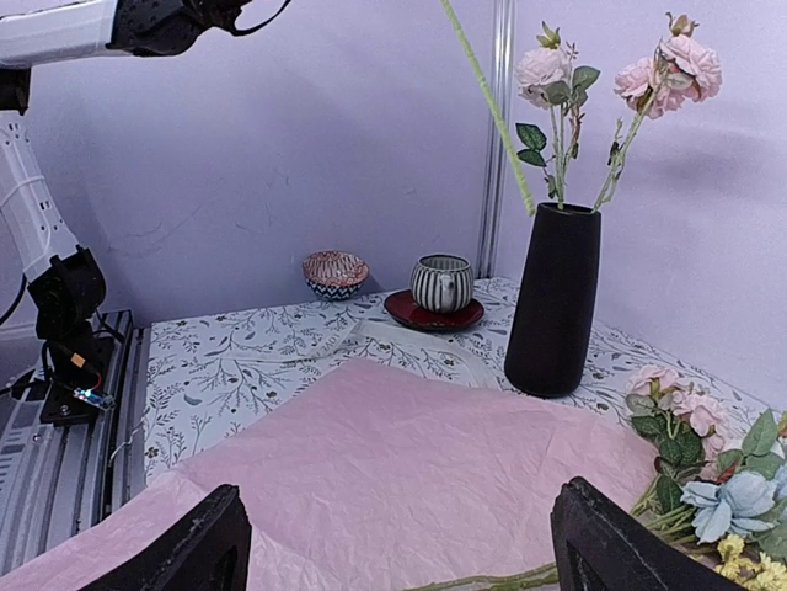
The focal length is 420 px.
Q1. What's the horizontal offset of the black vase at (553, 320) from the tool tip in this view in cm? Say it as you would aloud.
A1. seventeen centimetres right

Q2. What is the separation between the fingertips and the pink wrapping paper at (391, 479) in cm? Say it as you would aloud.
A2. twenty-six centimetres

Q3. Project the fingertip-to-black vase at (553, 320) vector onto the approach axis: how long is it in cm? Say it as you would aloud.
A3. thirty-one centimetres

